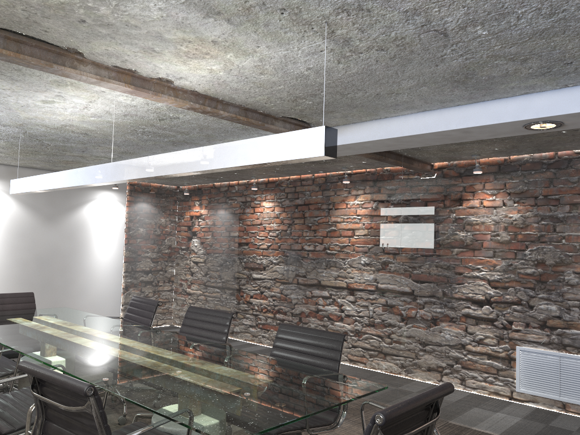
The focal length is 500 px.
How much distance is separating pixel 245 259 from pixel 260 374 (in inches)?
126

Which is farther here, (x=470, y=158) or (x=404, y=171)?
(x=404, y=171)

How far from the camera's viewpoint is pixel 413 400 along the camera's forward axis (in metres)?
1.54

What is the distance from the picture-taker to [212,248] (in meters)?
5.83

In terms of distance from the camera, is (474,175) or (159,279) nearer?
(474,175)

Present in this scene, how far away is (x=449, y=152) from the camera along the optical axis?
12.9 feet

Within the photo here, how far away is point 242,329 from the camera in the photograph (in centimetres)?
540

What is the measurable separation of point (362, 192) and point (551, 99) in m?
2.02

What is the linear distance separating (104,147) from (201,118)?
1.64m

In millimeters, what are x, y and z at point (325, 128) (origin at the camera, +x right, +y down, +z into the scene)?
(130, -325, 1843)

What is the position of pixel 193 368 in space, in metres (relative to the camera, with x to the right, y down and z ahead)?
(-0.45, 0.70, 2.34)

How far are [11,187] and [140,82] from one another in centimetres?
197

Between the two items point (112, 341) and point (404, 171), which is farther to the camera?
point (404, 171)

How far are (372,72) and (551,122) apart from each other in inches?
42.6

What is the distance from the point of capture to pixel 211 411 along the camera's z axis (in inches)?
69.0

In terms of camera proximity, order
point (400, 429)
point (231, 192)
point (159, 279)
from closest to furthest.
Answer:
point (400, 429) < point (231, 192) < point (159, 279)

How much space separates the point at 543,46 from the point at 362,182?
2.47 m

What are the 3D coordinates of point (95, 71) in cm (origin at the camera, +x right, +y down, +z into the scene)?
(-95, -71, 245)

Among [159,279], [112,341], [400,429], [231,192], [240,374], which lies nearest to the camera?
[400,429]

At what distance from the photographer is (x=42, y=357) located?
8.10 feet

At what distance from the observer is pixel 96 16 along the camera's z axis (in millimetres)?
1925

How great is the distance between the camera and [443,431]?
3595 mm

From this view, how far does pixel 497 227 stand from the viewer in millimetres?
3658
